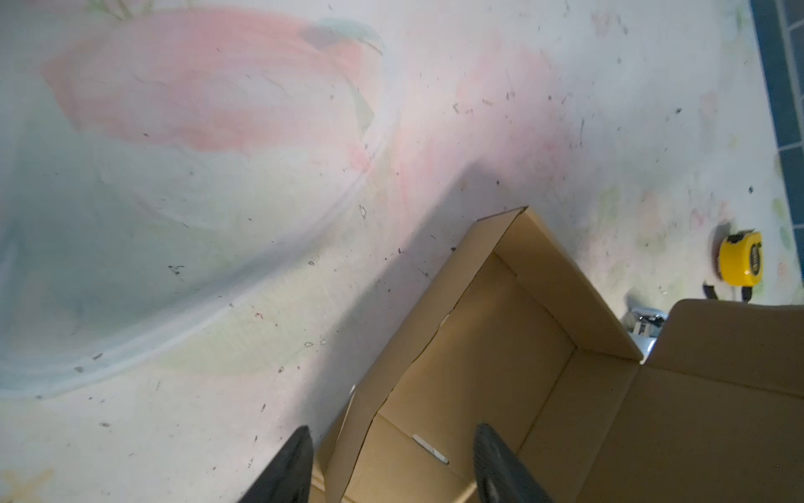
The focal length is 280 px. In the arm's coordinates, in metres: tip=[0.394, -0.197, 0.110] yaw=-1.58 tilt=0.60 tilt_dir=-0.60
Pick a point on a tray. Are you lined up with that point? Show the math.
Tray: at (478, 348)
Spot straight below the gripper: (334, 361)
Error right in the picture ≈ 0.111 m
Error up in the picture ≈ -0.001 m
Picture right, in the arm's axes = (cos(yaw), sin(yaw)) = (cos(-1.58), sin(-1.58)) = (-0.009, -1.000)
Picture up, in the arm's axes = (-sin(yaw), cos(yaw)) = (1.000, -0.009)
Move = error right × picture right + error up × picture up = 0.111 × (-0.009, -1.000) + (-0.001) × (1.000, -0.009) = (-0.002, -0.111) m
New position = tip + move = (0.394, -0.197) + (-0.002, -0.111) = (0.392, -0.308) m
Length of the move = √((-0.002)² + (-0.111)²) = 0.111 m
Lined up (within 0.02 m)? 0.111 ≥ 0.02, so no
